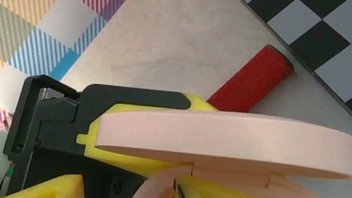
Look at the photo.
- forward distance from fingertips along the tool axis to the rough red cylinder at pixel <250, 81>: 10.6 inches.
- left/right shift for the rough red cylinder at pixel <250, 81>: Right: 5.2 inches.
